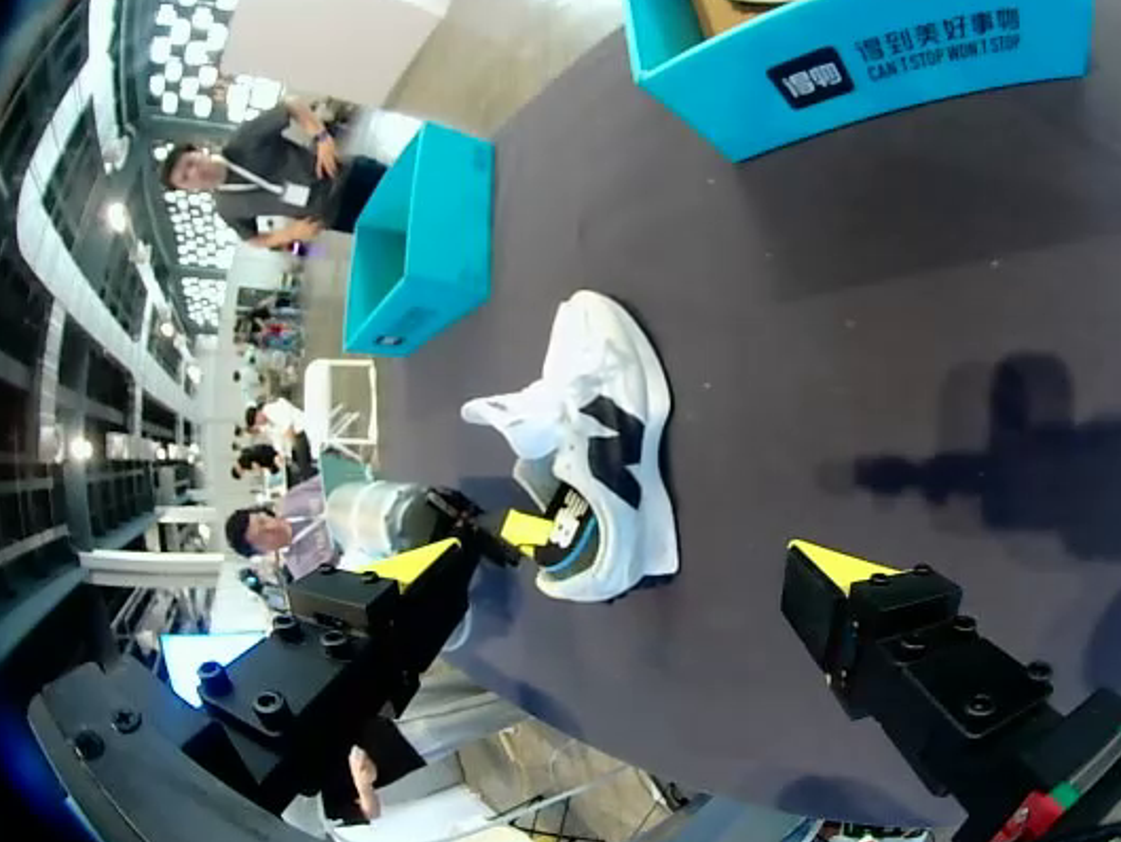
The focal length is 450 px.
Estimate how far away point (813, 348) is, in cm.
32.0
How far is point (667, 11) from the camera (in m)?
0.327
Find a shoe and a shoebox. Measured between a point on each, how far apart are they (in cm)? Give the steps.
Shoe: pixel (580, 428), depth: about 35.8 cm
Shoebox: pixel (424, 225), depth: about 55.4 cm
Offset across the image: about 36.1 cm
Depth offset = 55.4 - 35.8 = 19.6 cm
Straight-line distance = sqrt(offset across the image^2 + depth offset^2) = sqrt(36.1^2 + 19.6^2) = 41.1 cm
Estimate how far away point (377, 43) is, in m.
3.846
